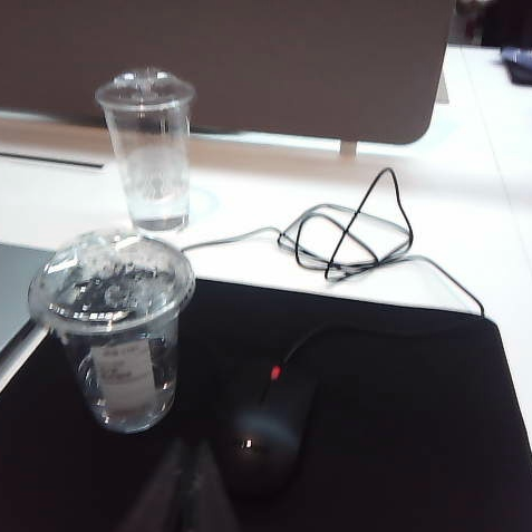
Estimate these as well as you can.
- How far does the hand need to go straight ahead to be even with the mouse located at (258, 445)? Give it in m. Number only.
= 0.140
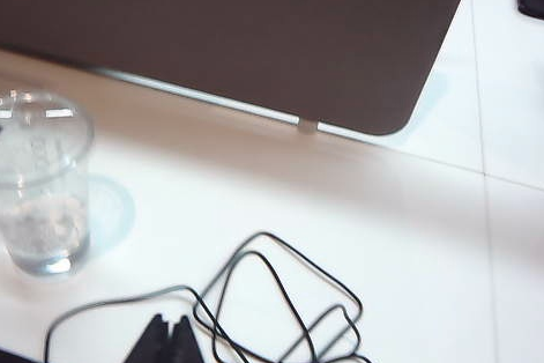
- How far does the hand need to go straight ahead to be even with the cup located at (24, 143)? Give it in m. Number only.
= 0.245
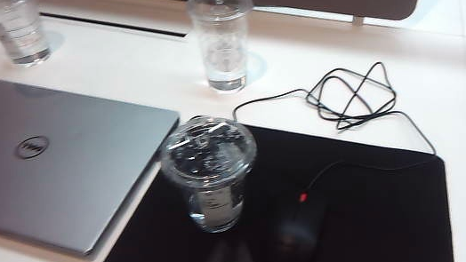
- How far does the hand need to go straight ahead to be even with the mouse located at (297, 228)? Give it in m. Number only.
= 0.235
